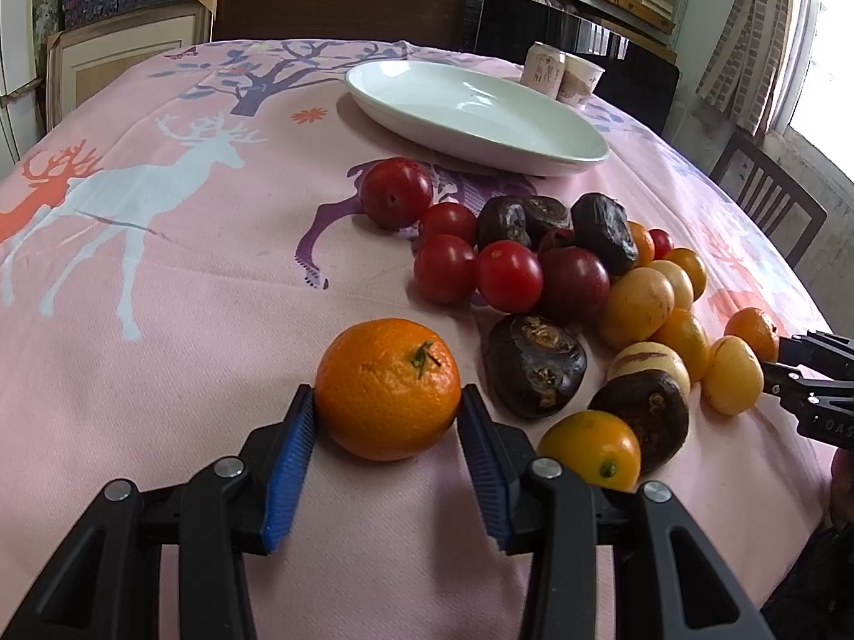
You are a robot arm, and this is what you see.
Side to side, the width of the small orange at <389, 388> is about 43 millimeters.
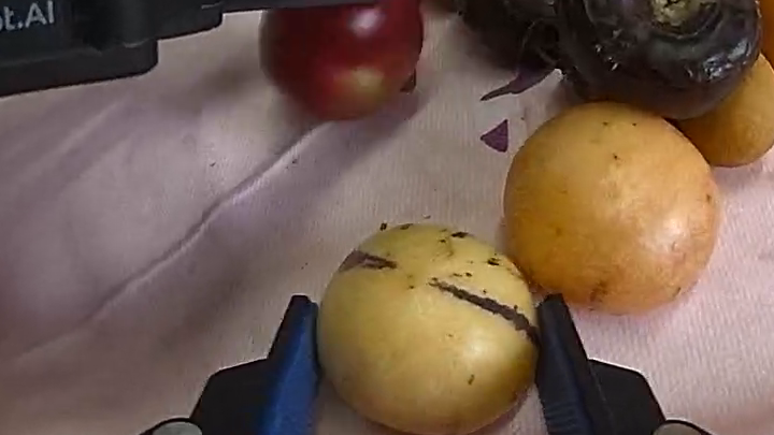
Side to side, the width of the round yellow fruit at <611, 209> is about 42 millimeters.
